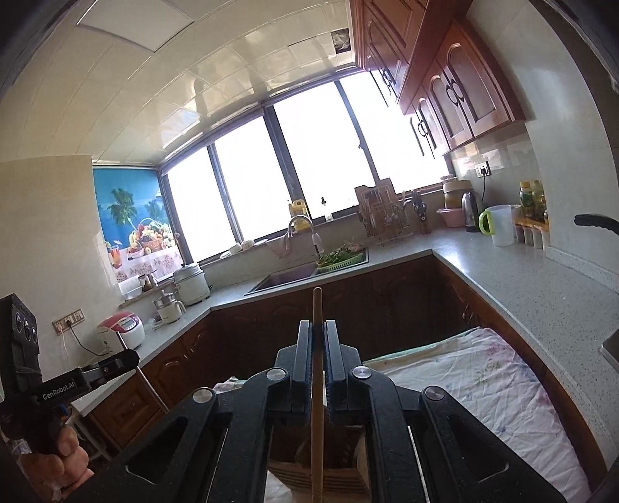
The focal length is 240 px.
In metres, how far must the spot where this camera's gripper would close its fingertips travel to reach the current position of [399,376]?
0.431

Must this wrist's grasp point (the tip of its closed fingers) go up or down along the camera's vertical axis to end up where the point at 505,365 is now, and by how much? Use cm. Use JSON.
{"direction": "down", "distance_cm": 16.2}

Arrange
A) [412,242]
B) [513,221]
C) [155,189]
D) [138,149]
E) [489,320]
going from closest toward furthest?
[489,320] → [513,221] → [412,242] → [138,149] → [155,189]

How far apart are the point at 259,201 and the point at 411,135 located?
1388 mm

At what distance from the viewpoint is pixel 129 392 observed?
2.389 feet

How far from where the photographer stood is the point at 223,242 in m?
2.177

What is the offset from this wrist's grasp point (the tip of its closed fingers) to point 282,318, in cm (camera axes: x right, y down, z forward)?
(-19.0, 27.6, 125.9)

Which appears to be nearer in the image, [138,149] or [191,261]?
[138,149]

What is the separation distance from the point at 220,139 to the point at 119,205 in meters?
1.133

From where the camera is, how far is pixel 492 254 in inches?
29.01

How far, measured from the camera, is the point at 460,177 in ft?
4.928

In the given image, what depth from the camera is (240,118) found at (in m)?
1.804

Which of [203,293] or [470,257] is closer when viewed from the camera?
[470,257]

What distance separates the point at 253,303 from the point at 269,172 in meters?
1.168

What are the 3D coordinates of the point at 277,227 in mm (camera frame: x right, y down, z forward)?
(-316, -333, 2044)

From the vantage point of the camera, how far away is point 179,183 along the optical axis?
211.2cm

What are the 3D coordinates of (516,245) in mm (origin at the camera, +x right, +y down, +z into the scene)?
(812, -80, 701)

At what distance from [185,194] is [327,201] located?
57.74 inches

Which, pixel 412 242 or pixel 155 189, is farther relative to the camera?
pixel 155 189

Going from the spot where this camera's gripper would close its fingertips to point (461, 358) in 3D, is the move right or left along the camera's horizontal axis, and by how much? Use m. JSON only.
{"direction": "right", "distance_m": 0.318}

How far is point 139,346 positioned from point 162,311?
1.087ft

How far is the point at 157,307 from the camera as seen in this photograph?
1.349m

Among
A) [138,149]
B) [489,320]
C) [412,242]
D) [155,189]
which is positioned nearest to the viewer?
[489,320]

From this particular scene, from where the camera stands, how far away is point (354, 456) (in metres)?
0.193

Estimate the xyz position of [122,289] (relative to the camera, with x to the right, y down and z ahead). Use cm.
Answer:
(-141.3, 17.4, 133.5)

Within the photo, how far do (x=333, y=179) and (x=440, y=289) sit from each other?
120.7 cm

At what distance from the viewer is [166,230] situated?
6.776 feet
